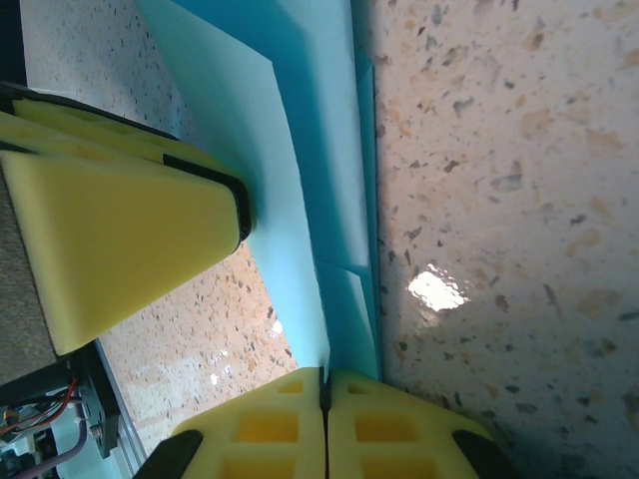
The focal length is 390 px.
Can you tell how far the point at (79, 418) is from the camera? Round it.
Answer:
16 inches
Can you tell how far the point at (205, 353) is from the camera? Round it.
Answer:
6 inches
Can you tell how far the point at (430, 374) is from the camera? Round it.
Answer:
3 inches
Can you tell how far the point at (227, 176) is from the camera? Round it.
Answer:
4 inches
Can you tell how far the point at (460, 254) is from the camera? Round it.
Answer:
3 inches
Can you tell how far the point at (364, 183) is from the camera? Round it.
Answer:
3 inches
